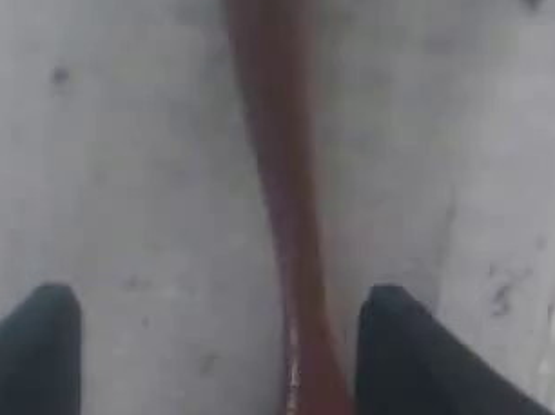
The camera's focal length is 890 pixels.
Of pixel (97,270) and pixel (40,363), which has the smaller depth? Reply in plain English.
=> Pixel (40,363) sits closer.
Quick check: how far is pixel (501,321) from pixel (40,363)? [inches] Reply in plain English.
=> Straight line: 4.1 in.
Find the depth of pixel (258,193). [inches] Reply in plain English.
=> Around 6.6 in.
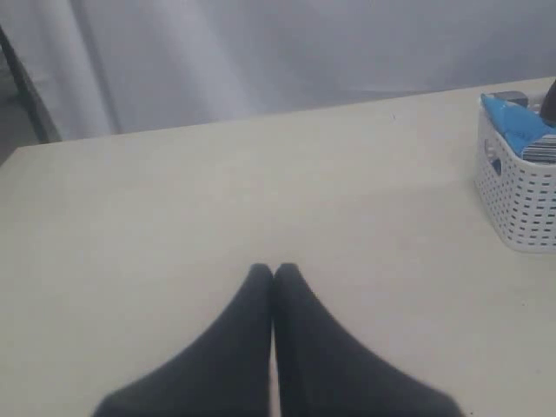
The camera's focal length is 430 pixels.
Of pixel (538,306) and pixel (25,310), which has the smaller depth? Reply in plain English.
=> Pixel (538,306) sits closer.
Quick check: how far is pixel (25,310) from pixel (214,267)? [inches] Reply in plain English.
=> Straight line: 6.7 in.
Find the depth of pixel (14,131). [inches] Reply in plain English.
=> Around 28.7 in.
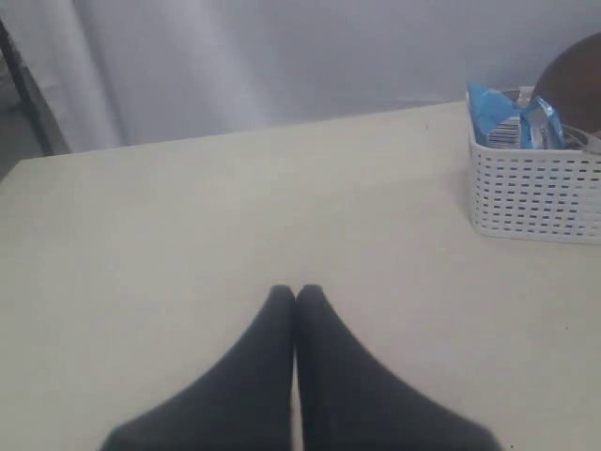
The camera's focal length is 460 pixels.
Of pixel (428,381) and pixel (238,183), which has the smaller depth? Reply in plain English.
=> Pixel (428,381) sits closer.
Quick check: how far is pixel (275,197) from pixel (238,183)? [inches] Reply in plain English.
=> Straight line: 2.4 in.
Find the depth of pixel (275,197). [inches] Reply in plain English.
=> Around 20.8 in.
